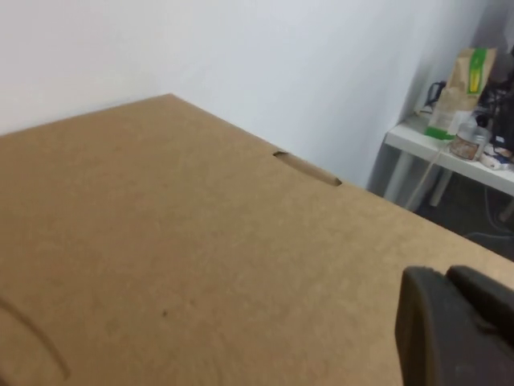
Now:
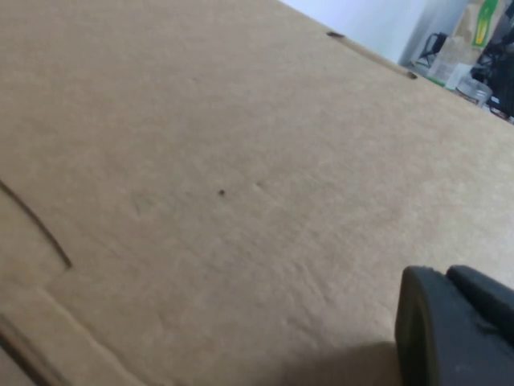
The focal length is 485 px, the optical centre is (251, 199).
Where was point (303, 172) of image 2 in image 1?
[225, 288]
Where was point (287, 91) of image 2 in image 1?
[229, 218]
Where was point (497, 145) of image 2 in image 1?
[388, 239]
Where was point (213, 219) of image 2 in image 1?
[156, 334]
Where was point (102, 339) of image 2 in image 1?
out of view
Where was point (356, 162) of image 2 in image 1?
[267, 273]
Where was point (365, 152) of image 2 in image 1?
[277, 263]
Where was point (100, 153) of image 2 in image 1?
[89, 296]
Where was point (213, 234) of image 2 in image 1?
[154, 345]
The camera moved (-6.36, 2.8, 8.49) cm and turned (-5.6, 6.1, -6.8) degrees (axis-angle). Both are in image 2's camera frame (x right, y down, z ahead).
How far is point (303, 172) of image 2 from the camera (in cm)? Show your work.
Same point in image 1: (225, 288)
Lens distortion: small
Without the rotation = (225, 288) rotated by (5.6, -6.1, 6.8) degrees = (166, 234)
Parallax in x = 166 - 303 = -137 px
Pixels from centre = 166 - 251 = -85 px
Depth = (focal length × move right - pixels from centre × move ahead) / parallax = (485 × (-6.36) - (-85) × 8.49) / (-137) = (-3084.6 - (-721.65)) / (-137) = -2362.95 / (-137) = 17.2 cm
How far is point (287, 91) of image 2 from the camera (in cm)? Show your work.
Same point in image 1: (229, 218)
Lens distortion: small
Without the rotation = (229, 218) rotated by (5.6, -6.1, 6.8) degrees = (178, 165)
Parallax in x = 178 - 287 = -109 px
Pixels from centre = 178 - 251 = -73 px
Depth = (focal length × move right - pixels from centre × move ahead) / parallax = (485 × (-6.36) - (-73) × 8.49) / (-109) = (-3084.6 - (-619.77)) / (-109) = -2464.83 / (-109) = 22.6 cm
